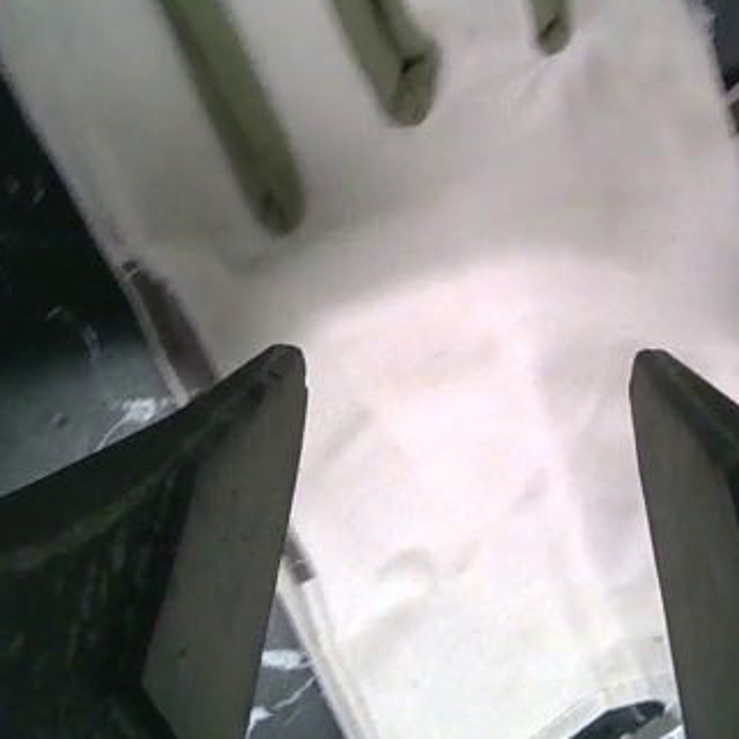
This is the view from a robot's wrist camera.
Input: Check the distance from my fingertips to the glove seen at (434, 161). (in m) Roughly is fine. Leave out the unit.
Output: 0.06
